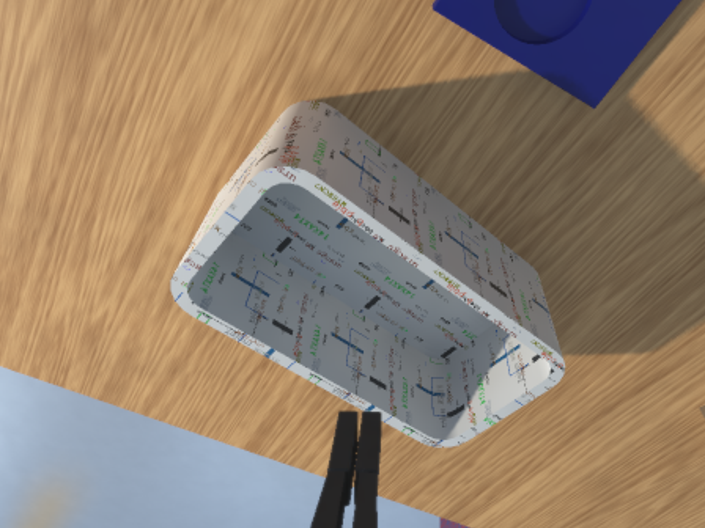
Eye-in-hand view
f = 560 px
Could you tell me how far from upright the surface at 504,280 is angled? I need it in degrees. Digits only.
0
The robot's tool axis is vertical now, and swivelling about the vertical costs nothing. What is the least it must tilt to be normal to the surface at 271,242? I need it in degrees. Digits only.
0
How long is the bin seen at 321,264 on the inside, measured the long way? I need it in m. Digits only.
0.176
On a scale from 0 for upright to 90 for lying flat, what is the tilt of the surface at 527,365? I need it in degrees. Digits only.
0
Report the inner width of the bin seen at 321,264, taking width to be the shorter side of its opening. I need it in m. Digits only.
0.088
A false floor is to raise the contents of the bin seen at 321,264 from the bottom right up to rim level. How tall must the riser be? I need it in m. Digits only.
0.065
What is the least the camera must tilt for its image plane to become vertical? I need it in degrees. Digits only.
52
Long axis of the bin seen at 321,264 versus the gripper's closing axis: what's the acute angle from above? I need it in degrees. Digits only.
40
